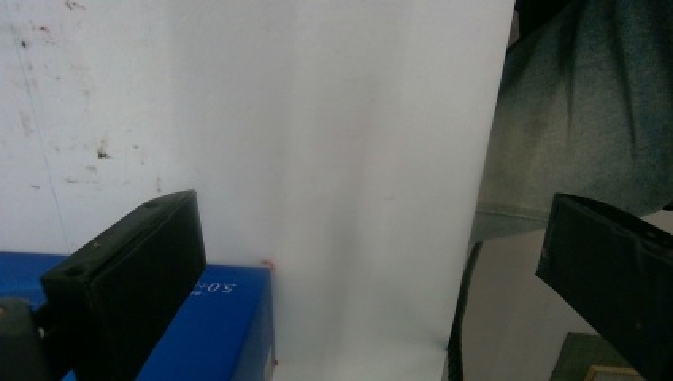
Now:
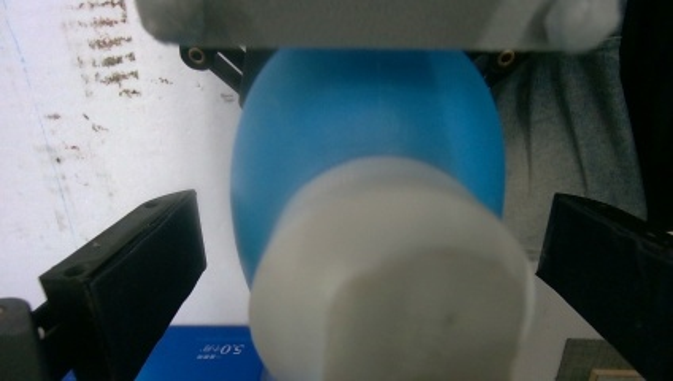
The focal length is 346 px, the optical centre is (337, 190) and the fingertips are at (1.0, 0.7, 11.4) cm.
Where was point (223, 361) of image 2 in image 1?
[209, 298]
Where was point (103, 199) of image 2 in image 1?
[78, 98]
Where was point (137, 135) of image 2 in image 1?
[121, 18]
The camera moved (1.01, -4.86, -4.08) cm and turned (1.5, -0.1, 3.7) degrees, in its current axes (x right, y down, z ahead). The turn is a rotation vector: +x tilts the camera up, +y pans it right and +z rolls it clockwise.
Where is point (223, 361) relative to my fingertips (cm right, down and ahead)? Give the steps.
In image 1: (209, 298)
Lens distortion: small
Without the rotation = (209, 298) rotated by (-1.5, 0.1, -3.7) degrees = (216, 316)
Shift in y = 316 − 361 = -45 px
Pixels from centre = 316 − 190 = 126 px
Depth = (focal length × move down − pixels from centre × move ahead) / shift = (346 × (-4.86) − 126 × (-4.08)) / (-45) = (-1681.56 − (-514.08)) / (-45) = -1167.48 / (-45) = 25.9 cm
Right of the camera = (x − centre x) × depth / focal length = (223 − 337) × 25.9 / 346 = -8.5 cm
Down from the camera = (y − centre y) × depth / focal length = (361 − 190) × 25.9 / 346 = 12.8 cm
From the fingertips = (right, down, depth) − fingertips = (-8.5, 12.8, 25.9) − (1.0, 0.7, 11.4) = (-9.5, 12.1, 14.5) cm
Would the fingertips close on that exact spot? no
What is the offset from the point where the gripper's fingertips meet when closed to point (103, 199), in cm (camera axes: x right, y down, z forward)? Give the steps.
In image 1: (78, 98)
Lens distortion: small
Without the rotation = (78, 98) rotated by (-1.5, 0.1, -3.7) degrees = (75, 124)
Shift in y = 124 − 199 = -75 px
Pixels from centre = 124 − 190 = -66 px
Depth = (focal length × move down − pixels from centre × move ahead) / shift = (346 × (-4.86) − (-66) × (-4.08)) / (-75) = (-1681.56 − 269.28) / (-75) = -1950.84 / (-75) = 26.0 cm
Right of the camera = (x − centre x) × depth / focal length = (103 − 337) × 26.0 / 346 = -17.6 cm
Down from the camera = (y − centre y) × depth / focal length = (199 − 190) × 26.0 / 346 = 0.7 cm
From the fingertips = (right, down, depth) − fingertips = (-17.6, 0.7, 26.0) − (1.0, 0.7, 11.4) = (-18.6, 0.0, 14.6) cm
Would the fingertips close on that exact spot? no
